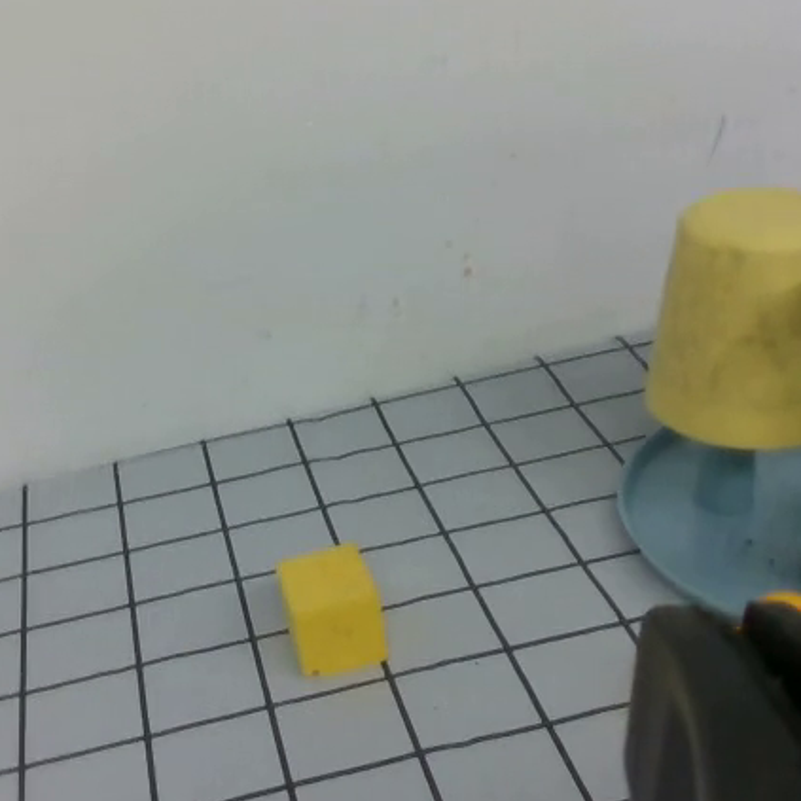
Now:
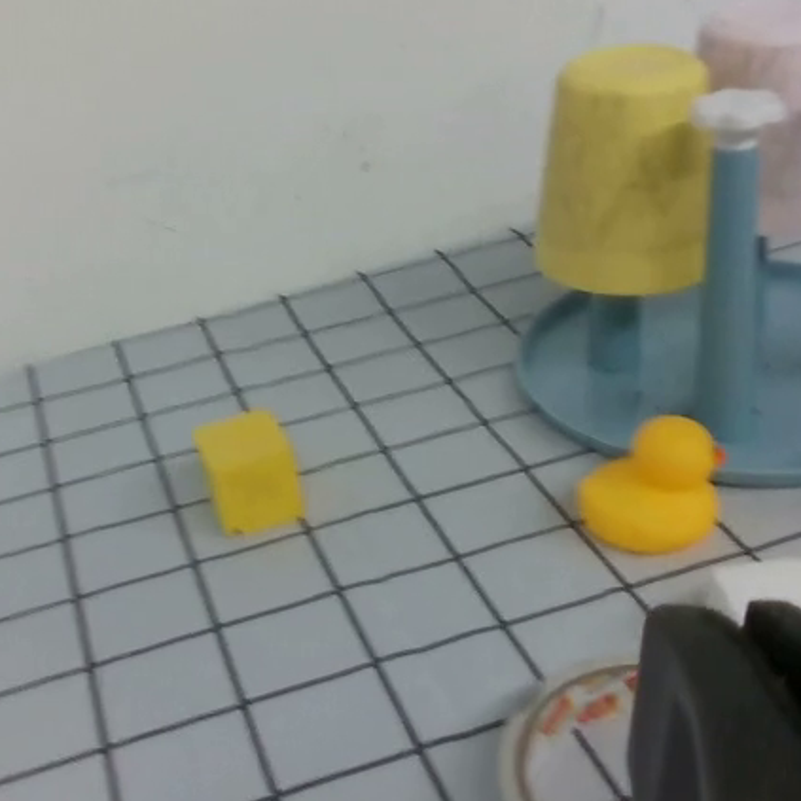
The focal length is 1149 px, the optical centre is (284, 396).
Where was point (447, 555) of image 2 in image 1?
[537, 720]
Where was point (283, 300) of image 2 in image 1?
[375, 403]
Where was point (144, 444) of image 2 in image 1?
[226, 560]
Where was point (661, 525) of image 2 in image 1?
hidden
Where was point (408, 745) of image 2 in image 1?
out of view
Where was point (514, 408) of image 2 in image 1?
[613, 547]
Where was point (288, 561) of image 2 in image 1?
[368, 712]
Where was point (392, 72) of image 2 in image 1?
[498, 180]
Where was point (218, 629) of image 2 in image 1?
[292, 788]
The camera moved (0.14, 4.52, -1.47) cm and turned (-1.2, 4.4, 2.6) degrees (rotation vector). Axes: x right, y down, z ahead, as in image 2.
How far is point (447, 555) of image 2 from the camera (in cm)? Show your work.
In image 1: (537, 720)
Lens distortion: small
Corrected for the turn = (537, 720) rotated by (1.2, -4.4, -2.6) degrees = (458, 680)
Parallax in y = 680 − 555 = 125 px
Pixels from centre = 680 − 396 = 284 px
Depth = (focal length × move down − pixels from centre × move ahead) ÷ parallax = (1149 × 4.52 − 284 × (-1.47)) ÷ 125 = (5193.48 − (-417.48)) ÷ 125 = 5610.96 ÷ 125 = 44.9 cm
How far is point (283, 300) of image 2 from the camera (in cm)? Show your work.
In image 1: (375, 403)
Lens distortion: small
Corrected for the turn = (375, 403) rotated by (1.2, -4.4, -2.6) degrees = (286, 377)
Parallax in y = 377 − 300 = 77 px
Pixels from centre = 377 − 396 = -19 px
Depth = (focal length × move down − pixels from centre × move ahead) ÷ parallax = (1149 × 4.52 − (-19) × (-1.47)) ÷ 77 = (5193.48 − 27.93) ÷ 77 = 5165.55 ÷ 77 = 67.1 cm
